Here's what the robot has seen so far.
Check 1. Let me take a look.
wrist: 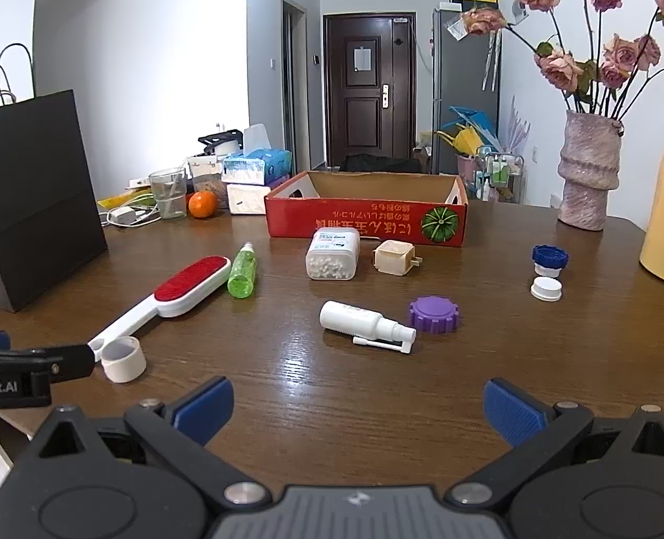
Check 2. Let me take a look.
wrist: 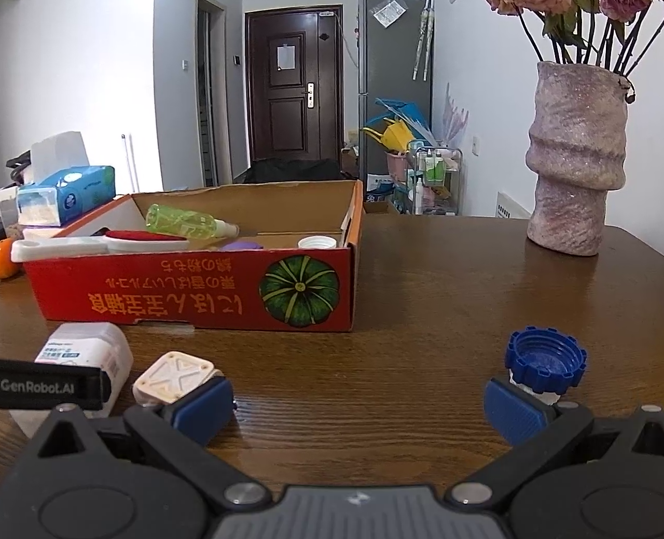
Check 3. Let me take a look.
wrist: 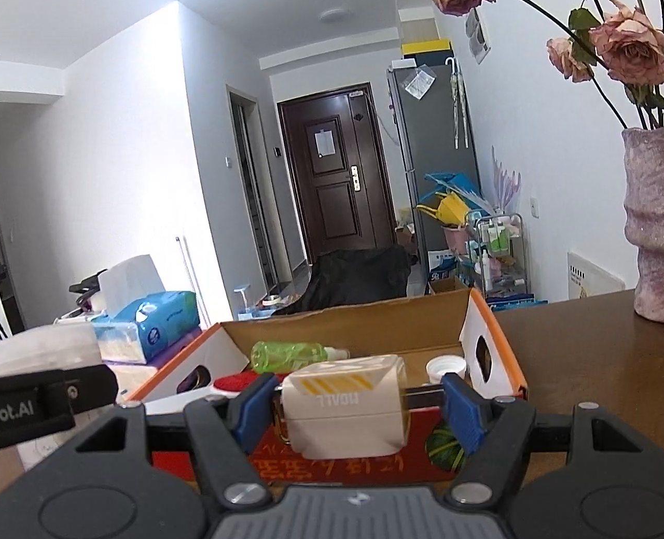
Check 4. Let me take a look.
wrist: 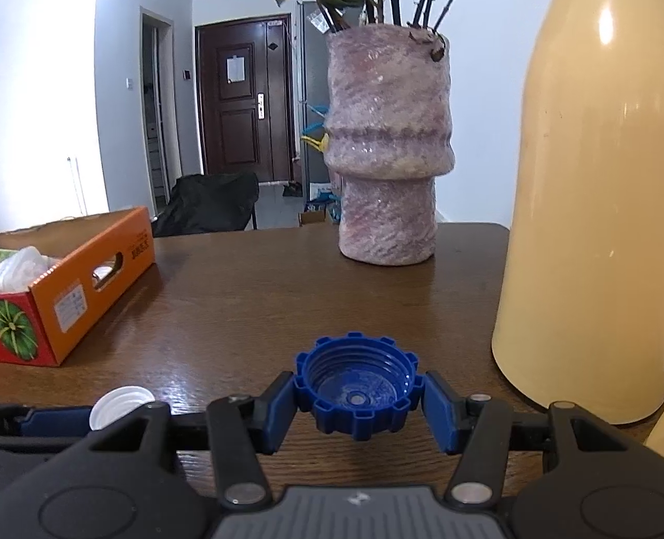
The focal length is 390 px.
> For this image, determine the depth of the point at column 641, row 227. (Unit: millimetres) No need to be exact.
132 millimetres
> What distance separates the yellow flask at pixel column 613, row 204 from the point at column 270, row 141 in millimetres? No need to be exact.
4571 millimetres
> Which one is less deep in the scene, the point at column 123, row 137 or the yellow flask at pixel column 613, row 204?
the yellow flask at pixel column 613, row 204
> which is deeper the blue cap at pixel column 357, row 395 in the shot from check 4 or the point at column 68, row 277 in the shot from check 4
the point at column 68, row 277 in the shot from check 4
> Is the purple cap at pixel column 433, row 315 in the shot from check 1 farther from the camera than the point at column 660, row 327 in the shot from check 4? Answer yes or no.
yes
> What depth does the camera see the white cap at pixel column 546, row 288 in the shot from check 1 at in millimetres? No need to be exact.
420 millimetres
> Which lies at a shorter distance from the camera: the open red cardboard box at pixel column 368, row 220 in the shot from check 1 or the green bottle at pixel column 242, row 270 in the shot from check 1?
the green bottle
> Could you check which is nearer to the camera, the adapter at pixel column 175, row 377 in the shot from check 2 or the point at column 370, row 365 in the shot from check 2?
the adapter at pixel column 175, row 377 in the shot from check 2
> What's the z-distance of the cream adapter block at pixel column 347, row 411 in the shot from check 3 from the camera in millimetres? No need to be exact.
114 millimetres
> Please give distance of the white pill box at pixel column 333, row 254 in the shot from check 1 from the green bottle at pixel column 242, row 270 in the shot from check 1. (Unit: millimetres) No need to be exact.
114 millimetres
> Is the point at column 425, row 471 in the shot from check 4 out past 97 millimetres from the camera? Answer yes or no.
yes
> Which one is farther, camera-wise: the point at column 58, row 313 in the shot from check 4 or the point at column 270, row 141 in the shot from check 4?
the point at column 270, row 141 in the shot from check 4
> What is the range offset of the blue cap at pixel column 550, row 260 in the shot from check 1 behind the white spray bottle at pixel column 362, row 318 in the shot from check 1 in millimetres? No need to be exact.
95 millimetres
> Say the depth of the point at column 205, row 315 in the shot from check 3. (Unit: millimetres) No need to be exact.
2832 millimetres
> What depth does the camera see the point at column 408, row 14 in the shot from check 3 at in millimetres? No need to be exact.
3028 millimetres
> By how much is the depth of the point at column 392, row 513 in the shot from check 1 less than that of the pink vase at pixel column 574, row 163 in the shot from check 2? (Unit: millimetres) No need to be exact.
317 millimetres
